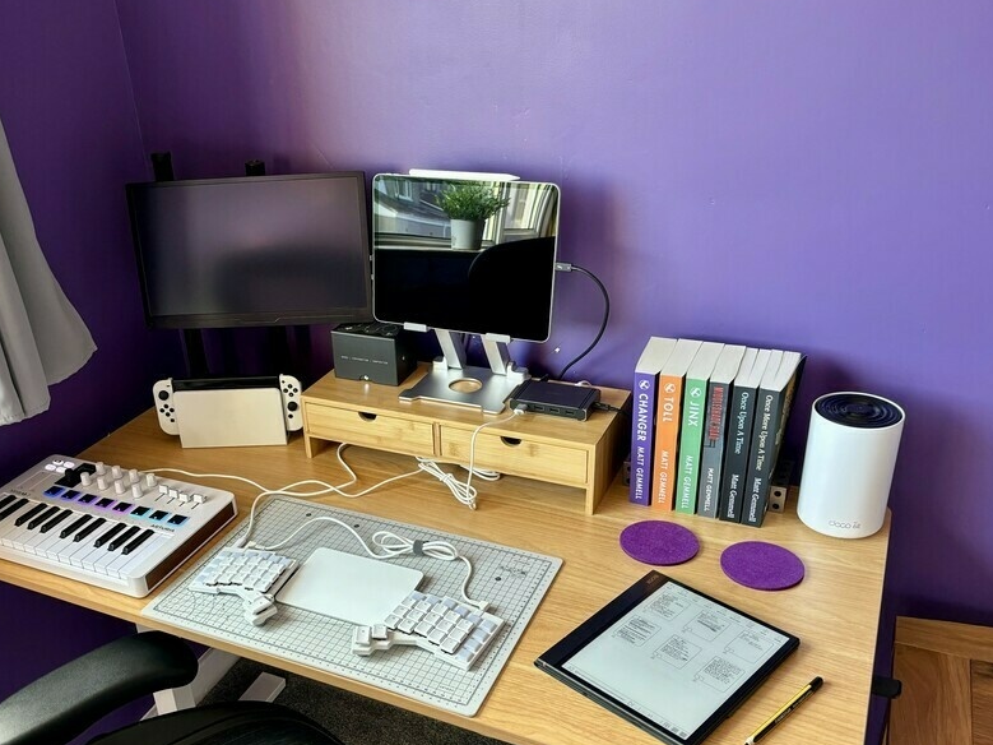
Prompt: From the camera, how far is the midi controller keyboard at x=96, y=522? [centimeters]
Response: Close to 155.9 centimeters.

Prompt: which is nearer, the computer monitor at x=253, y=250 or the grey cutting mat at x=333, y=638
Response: The nearer one is the grey cutting mat.

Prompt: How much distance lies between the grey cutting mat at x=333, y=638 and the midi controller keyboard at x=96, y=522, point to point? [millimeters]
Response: ~365 millimeters

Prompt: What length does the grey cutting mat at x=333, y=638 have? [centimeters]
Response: Somewhere around 43.1 centimeters.

